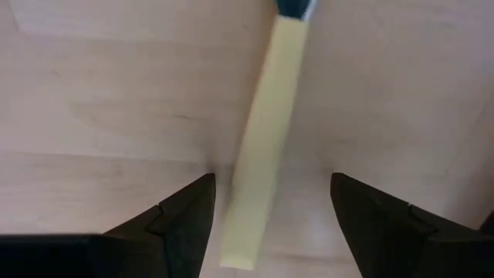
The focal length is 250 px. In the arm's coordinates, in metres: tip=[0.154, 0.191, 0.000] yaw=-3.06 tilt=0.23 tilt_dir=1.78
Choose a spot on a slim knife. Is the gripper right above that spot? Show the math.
Slim knife: pixel (262, 155)
Spot straight below the gripper: (272, 179)
Error right in the picture ≈ -0.004 m
Error up in the picture ≈ 0.011 m
Picture right, in the arm's axes = (cos(yaw), sin(yaw)) = (cos(-3.06), sin(-3.06)) = (-0.997, -0.082)
Picture up, in the arm's axes = (-sin(yaw), cos(yaw)) = (0.082, -0.997)
Move = error right · picture right + error up · picture up = -0.004 · (-0.997, -0.082) + 0.011 · (0.082, -0.997) = (0.005, -0.011) m
Target = tip + move = (0.154, 0.191) + (0.005, -0.011) = (0.159, 0.180) m
Distance to move = √(0.005² + (-0.011)²) = 0.012 m
Lined up (within 0.02 m)? 0.012 < 0.02, so yes
